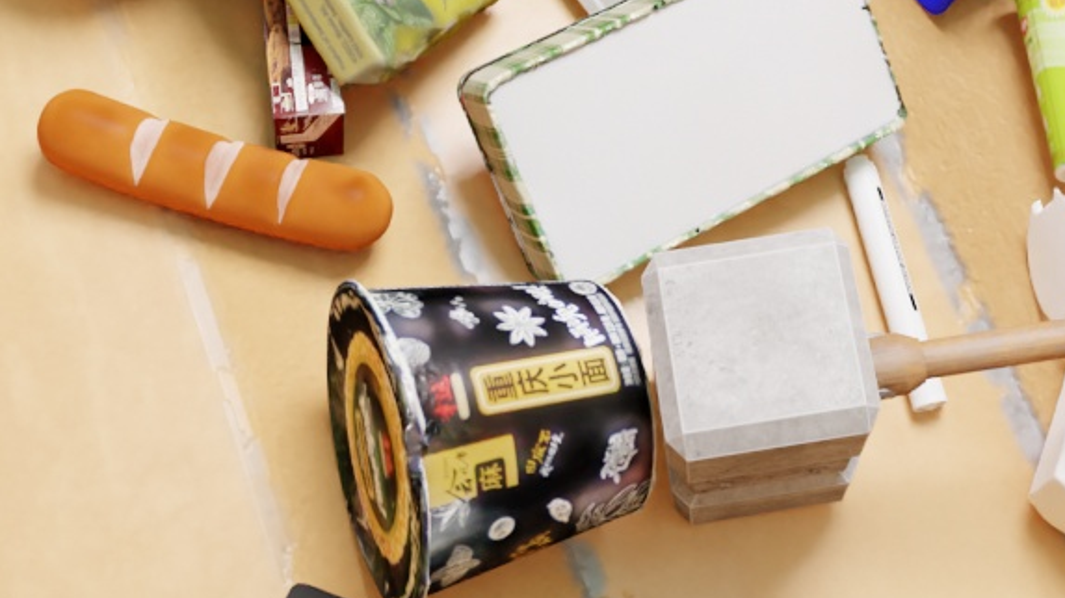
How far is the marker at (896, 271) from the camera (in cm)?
84.3
